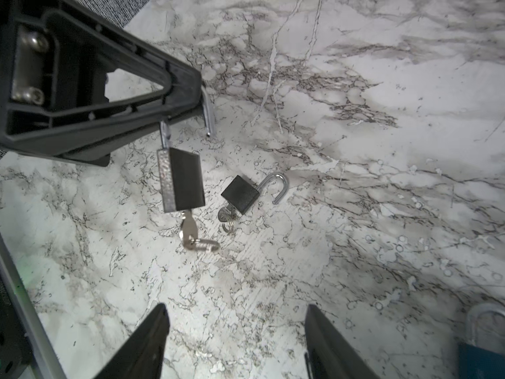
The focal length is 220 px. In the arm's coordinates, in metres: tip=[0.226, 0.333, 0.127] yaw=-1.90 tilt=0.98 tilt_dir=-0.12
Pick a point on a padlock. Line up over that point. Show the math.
Padlock: at (493, 376)
Where the gripper would land: (274, 315)
Offset right in the picture ≈ 0.131 m
Offset up in the picture ≈ -0.030 m
Picture right, in the arm's axes = (cos(yaw), sin(yaw)) = (cos(-1.90), sin(-1.90)) = (-0.323, -0.946)
Picture up, in the arm's axes = (-sin(yaw), cos(yaw)) = (0.946, -0.323)
Move = offset right × picture right + offset up × picture up = 0.131 × (-0.323, -0.946) + (-0.030) × (0.946, -0.323) = (-0.071, -0.114) m
New position = tip + move = (0.226, 0.333) + (-0.071, -0.114) = (0.155, 0.219) m
Distance to move = √((-0.071)² + (-0.114)²) = 0.134 m
Already lined up (within 0.02 m)? 0.134 ≥ 0.02, so no
